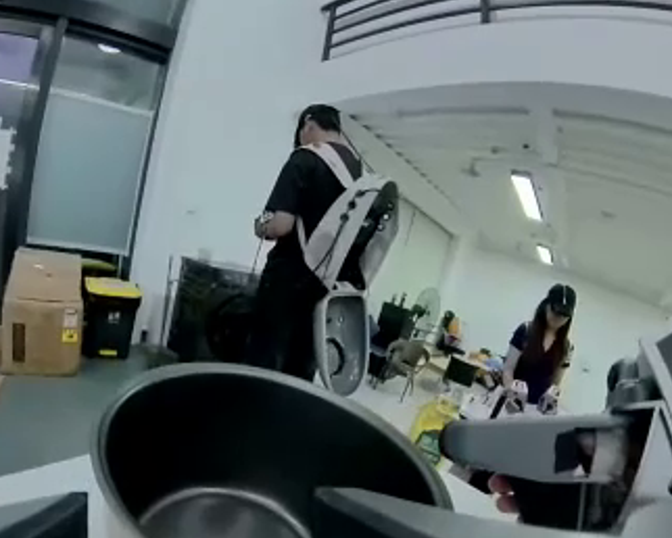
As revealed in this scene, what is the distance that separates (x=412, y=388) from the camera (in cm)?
442.9

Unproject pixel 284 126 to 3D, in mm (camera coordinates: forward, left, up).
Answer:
(2937, 399, 1335)

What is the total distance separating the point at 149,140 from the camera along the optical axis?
2.279 metres

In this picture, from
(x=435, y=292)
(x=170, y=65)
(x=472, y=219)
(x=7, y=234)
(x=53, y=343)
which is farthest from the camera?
(x=472, y=219)

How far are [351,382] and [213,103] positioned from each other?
2344 mm

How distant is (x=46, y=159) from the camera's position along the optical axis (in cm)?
168.0

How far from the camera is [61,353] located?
1.280 meters

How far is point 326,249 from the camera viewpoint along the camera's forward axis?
1188mm

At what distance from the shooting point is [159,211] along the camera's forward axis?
2.194 meters

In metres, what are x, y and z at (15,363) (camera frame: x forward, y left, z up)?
(1.079, 1.738, -0.464)

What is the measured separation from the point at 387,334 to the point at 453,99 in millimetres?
3019

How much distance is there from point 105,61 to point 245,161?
4.663 ft

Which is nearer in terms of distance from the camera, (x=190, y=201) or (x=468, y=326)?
(x=190, y=201)

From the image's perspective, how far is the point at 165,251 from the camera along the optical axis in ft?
7.478

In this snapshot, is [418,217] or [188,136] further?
[418,217]

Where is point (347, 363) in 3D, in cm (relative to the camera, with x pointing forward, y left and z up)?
(134.8, -6.2, -39.6)

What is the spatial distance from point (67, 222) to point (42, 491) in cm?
253.6

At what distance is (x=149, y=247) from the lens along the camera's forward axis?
2.167 metres

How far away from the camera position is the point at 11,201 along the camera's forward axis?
1492 millimetres

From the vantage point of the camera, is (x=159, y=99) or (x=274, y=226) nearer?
(x=274, y=226)

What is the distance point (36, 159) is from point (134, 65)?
3.654ft

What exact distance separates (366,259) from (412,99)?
5.464 ft

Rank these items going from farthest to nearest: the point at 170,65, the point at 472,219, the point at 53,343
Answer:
the point at 472,219 → the point at 170,65 → the point at 53,343
